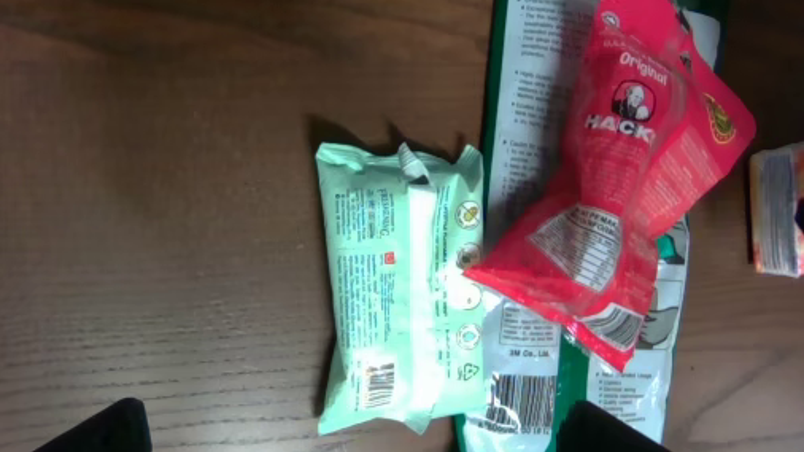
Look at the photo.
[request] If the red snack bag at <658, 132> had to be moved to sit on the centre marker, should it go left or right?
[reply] left
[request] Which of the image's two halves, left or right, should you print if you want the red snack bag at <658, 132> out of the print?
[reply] left
